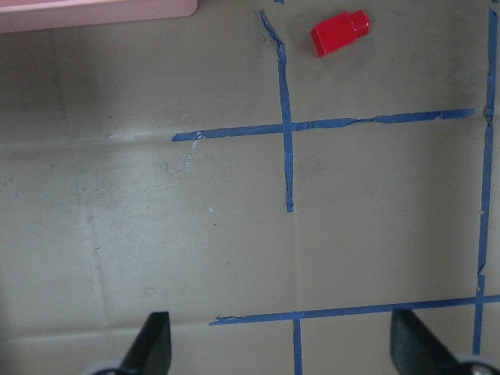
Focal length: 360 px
Figure out the length of the red block. [millimeters] Digits only. -> 60
Jaw opening for the red block in millimeters? Digits only. -> 31
How far is the red block from where the picture was taken in millimeters? Digits only. -> 373
